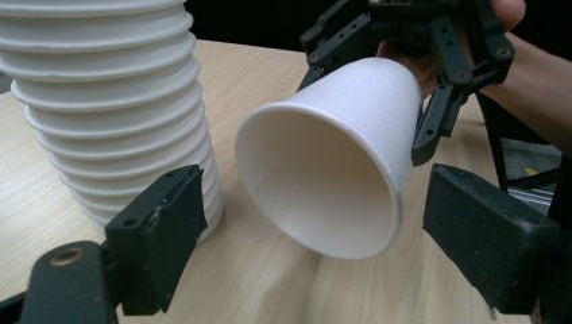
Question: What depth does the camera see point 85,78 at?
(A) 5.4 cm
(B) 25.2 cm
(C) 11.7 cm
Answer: (C) 11.7 cm

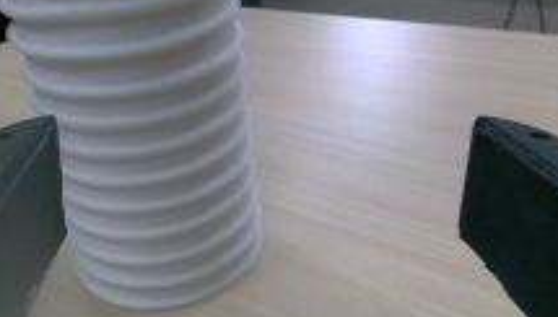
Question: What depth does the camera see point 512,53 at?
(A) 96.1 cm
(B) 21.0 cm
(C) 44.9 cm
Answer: (C) 44.9 cm

